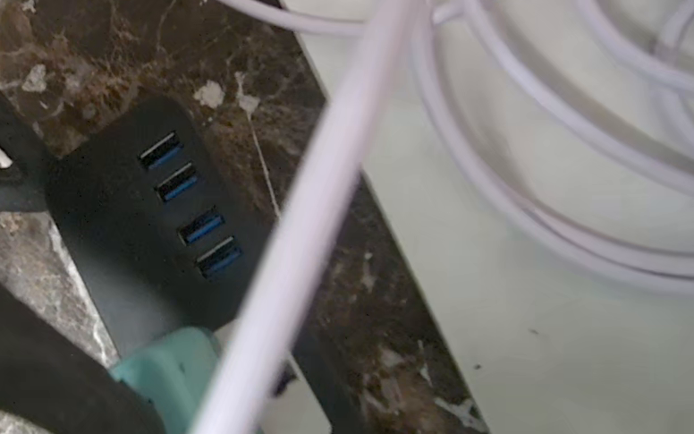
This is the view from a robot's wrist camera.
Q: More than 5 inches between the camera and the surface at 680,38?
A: yep
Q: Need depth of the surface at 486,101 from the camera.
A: 6.9 inches
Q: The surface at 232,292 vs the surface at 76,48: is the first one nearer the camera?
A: yep
